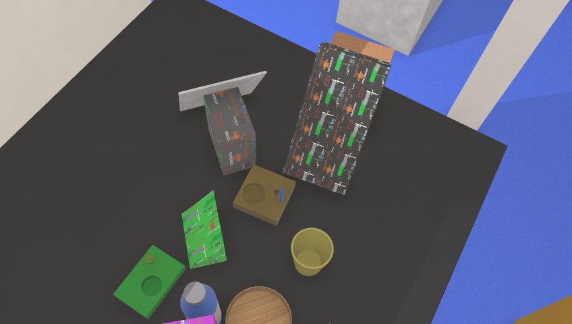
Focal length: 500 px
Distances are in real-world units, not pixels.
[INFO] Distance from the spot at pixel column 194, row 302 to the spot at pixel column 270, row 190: 0.299 meters
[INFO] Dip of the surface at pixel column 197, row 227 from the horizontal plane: 48°
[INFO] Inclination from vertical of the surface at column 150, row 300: 90°
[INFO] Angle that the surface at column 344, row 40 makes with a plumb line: 90°
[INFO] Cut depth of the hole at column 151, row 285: 0.011 meters
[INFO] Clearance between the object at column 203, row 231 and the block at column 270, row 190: 0.030 meters
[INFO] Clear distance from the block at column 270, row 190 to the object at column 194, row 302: 0.173 meters
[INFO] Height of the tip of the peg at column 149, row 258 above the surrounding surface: 0.006 meters
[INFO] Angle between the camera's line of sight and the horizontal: 61°
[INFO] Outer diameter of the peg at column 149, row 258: 0.017 meters
